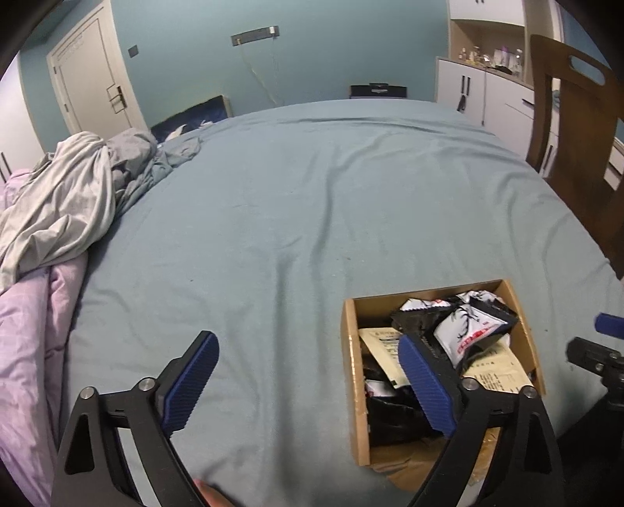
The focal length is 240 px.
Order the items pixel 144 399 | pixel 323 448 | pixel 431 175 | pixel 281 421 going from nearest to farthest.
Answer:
1. pixel 144 399
2. pixel 323 448
3. pixel 281 421
4. pixel 431 175

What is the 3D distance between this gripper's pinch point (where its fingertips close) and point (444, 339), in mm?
109

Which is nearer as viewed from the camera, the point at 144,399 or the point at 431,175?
the point at 144,399

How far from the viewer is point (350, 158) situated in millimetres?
471

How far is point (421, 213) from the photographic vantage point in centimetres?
34.7

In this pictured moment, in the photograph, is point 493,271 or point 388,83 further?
point 388,83

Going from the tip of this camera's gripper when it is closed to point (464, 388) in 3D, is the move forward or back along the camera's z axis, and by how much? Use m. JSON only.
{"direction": "back", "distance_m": 0.069}

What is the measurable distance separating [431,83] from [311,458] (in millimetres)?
2253

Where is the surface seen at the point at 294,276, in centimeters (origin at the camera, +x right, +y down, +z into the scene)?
(-1.8, 1.3, 29.8)

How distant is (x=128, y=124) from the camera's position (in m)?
1.373

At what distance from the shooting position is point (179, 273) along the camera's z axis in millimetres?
324

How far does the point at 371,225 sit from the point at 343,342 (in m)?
0.191

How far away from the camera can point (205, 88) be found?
52.38 inches

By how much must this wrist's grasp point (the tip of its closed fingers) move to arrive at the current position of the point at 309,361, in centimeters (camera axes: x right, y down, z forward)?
(0.1, 6.2, 10.1)

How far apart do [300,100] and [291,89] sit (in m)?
0.116

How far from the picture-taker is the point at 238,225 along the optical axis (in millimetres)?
373

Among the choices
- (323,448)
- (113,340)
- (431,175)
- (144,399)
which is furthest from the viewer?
(431,175)

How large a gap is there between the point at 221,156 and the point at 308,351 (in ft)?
1.856

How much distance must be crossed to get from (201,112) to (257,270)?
1725 mm

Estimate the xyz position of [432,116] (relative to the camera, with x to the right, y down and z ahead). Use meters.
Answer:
(0.433, -0.525, 0.643)

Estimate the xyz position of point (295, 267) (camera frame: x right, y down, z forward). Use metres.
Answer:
(-0.018, 0.002, 0.307)

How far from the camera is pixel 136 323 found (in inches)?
10.82

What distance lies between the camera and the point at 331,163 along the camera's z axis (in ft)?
1.523

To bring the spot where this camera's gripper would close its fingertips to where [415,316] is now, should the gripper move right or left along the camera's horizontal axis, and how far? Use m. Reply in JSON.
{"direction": "right", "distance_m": 0.083}

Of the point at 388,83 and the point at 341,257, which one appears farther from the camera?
the point at 388,83

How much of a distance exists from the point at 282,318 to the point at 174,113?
203.5 cm

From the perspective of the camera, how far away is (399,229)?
0.332 meters
